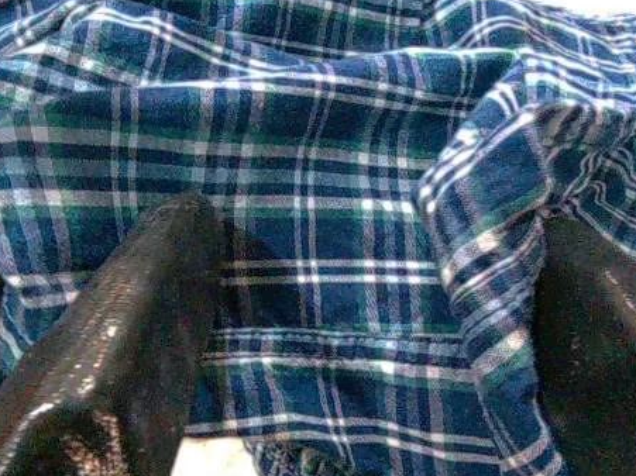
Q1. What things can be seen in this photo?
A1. A rumpled plaid cloth, two dark gripper fingers and a bit of pale surface are in view.

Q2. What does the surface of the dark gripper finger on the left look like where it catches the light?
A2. Shiny and finely textured

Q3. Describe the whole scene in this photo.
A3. A crumpled plaid cloth in blue, green and white fills most of the view. Two dark gripper fingers reach in from the lower left and the right. Small patches of a pale, bright surface show at the edges of the cloth.

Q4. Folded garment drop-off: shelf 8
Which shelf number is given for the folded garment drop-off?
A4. Shelf 8

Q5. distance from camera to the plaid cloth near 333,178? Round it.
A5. 11 cm

